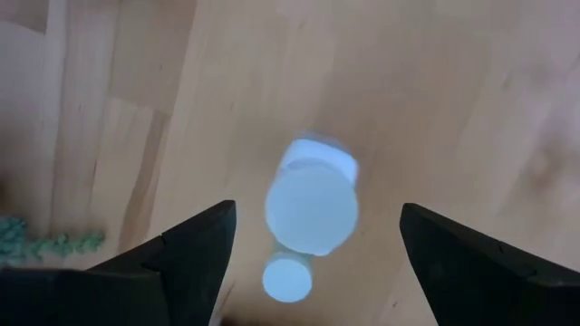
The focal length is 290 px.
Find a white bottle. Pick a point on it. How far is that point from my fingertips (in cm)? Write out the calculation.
Where the fingertips would meet: at (319, 216), depth: about 11.0 cm
White bottle: at (311, 198), depth: about 11.8 cm
Ahead = object depth - fingertip depth = 11.8 - 11.0 = 0.8 cm
Right of the fingertips: about -0.3 cm
Down from the fingertips: about -0.6 cm
Total distance = sqrt(ahead^2 + right^2 + down^2) = sqrt(0.8^2 + (-0.3)^2 + (-0.6)^2) = 1.0 cm
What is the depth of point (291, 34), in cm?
18.4
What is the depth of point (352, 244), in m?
0.216
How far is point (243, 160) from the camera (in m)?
0.206
